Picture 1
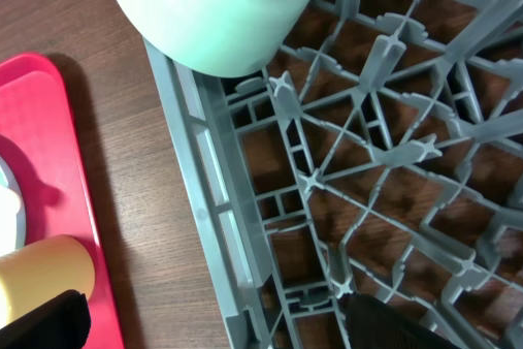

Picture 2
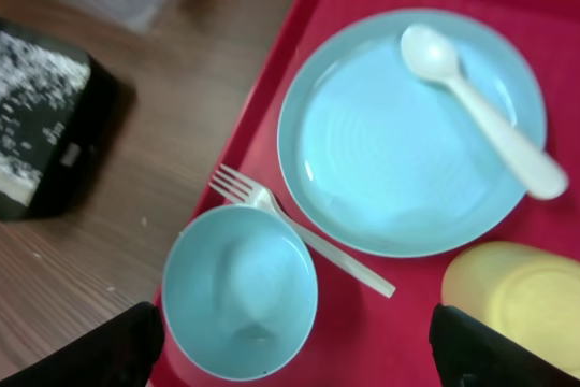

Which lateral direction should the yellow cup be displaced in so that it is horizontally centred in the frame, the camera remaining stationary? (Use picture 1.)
right
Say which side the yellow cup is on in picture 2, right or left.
right
